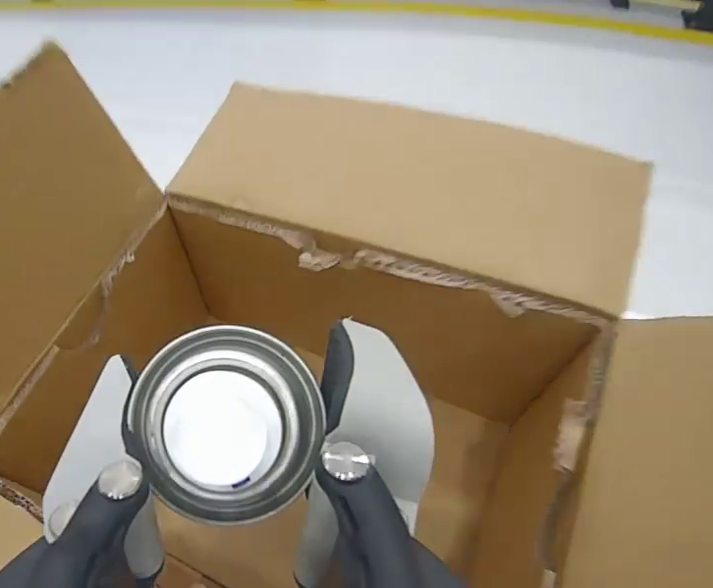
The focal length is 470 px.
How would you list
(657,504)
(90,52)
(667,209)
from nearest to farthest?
(657,504), (667,209), (90,52)

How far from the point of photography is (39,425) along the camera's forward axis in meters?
0.27

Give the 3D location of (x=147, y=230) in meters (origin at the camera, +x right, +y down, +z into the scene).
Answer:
(-0.152, -0.045, 0.331)

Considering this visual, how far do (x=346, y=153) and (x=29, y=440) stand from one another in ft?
0.97

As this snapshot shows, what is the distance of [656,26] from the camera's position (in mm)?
2039

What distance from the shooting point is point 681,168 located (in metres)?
1.58

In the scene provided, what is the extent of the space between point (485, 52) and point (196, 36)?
1.13m

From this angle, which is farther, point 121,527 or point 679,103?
point 679,103

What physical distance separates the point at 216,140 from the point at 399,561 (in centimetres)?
35.9

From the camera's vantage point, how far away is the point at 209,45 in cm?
190.8

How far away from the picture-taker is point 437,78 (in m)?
1.80

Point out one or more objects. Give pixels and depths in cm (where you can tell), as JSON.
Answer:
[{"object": "can", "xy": [227, 424]}, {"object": "box", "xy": [419, 175], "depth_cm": 34.9}]

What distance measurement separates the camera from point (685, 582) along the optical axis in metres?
0.21

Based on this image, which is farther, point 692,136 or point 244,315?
point 692,136

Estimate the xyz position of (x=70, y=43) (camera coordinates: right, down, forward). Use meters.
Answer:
(-1.229, -1.096, 1.920)

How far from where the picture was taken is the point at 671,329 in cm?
28.8

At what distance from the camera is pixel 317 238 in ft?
1.08

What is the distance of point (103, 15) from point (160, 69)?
0.61m
